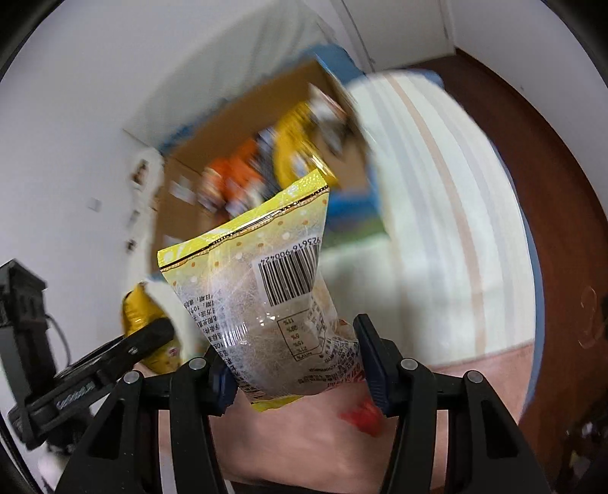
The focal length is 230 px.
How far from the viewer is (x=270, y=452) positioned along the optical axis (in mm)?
249

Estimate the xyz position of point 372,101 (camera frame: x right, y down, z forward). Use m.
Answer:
(0.111, -0.252, 0.309)

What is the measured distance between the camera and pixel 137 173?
46.78 inches

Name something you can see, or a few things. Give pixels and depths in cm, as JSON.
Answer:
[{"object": "red packet", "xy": [361, 415], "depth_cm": 21.1}, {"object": "barcode", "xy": [265, 296], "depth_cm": 7.6}]

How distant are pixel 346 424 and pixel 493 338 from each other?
0.19 m

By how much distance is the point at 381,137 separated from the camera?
28.5 cm

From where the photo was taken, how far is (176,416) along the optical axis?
47 millimetres

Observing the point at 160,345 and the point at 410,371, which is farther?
the point at 160,345

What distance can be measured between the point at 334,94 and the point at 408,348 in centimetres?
33.9

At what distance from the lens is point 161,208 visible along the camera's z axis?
0.35 meters

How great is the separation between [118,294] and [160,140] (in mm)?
1170

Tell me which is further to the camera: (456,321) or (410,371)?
(456,321)

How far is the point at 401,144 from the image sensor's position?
263mm

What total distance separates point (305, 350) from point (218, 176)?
0.35 m

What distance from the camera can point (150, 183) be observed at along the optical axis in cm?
116.0

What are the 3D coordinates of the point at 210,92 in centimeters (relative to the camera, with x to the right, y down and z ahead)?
(-62.3, -108.9, 118.3)

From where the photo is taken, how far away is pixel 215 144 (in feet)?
1.18
